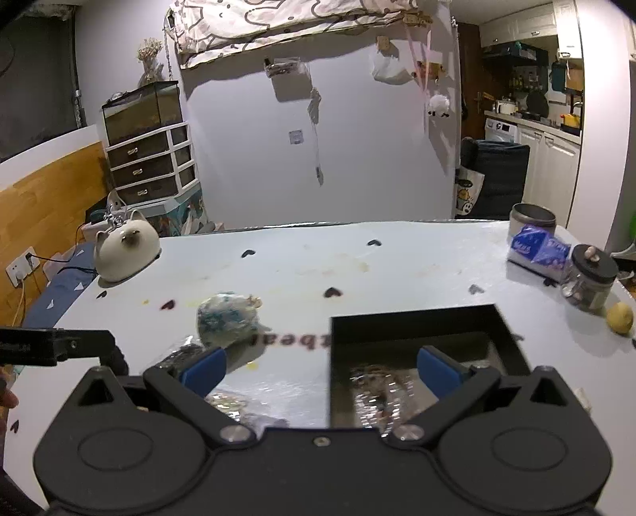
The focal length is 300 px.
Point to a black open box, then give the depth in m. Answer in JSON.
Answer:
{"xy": [384, 347], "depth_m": 0.345}

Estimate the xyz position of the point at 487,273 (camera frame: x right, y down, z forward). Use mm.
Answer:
(293, -4, 474)

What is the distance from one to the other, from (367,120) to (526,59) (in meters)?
2.39

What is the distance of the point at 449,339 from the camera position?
0.34m

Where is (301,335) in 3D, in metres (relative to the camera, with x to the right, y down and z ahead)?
(-0.031, 0.084, 0.404)

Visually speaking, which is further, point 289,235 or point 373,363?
point 289,235

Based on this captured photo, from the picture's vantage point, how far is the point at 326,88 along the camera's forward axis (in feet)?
3.30

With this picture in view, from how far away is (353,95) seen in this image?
3.320 ft

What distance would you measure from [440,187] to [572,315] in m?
0.97

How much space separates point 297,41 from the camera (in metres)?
0.88

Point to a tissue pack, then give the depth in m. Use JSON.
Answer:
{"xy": [538, 247], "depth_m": 0.438}

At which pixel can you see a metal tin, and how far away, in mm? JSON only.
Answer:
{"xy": [533, 218], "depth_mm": 496}

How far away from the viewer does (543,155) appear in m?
1.71

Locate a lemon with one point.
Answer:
(619, 317)

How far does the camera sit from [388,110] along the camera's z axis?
1035 millimetres

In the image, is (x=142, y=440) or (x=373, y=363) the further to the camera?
(x=373, y=363)

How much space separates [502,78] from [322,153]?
2.93m

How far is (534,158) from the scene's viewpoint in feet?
6.04

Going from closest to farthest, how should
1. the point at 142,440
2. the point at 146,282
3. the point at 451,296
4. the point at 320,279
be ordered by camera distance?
the point at 142,440
the point at 451,296
the point at 320,279
the point at 146,282

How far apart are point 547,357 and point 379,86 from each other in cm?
109.3

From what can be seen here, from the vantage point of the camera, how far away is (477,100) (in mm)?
2557

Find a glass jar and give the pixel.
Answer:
(590,278)
